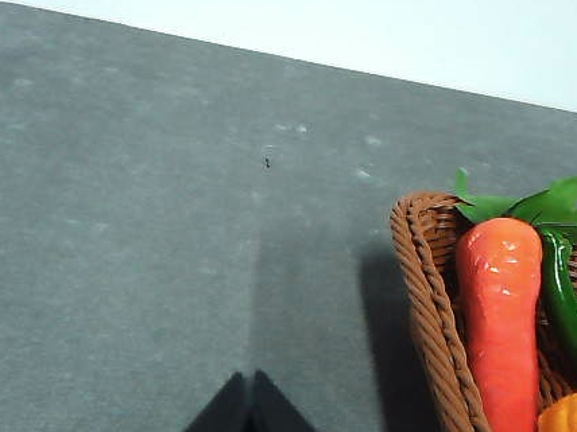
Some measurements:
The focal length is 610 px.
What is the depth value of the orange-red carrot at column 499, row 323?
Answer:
About 11 in.
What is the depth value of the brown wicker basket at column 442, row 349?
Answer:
About 9 in.
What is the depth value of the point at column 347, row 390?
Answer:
About 12 in.
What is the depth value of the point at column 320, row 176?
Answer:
About 19 in.
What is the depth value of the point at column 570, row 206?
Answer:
About 13 in.
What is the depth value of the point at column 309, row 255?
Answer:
About 15 in.
